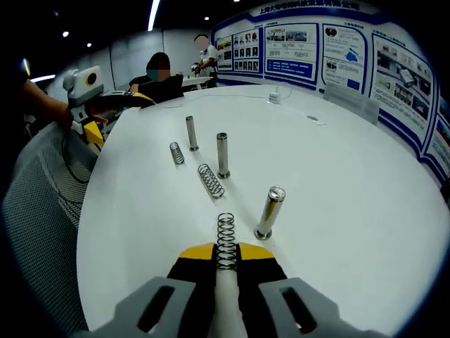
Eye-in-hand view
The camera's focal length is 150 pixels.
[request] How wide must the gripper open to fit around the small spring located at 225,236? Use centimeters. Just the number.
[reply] 1.7
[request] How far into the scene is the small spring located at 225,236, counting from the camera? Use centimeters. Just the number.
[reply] 12.9
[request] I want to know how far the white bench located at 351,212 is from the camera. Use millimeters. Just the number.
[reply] 135
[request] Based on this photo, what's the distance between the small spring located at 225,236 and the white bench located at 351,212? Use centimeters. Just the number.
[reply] 16.1
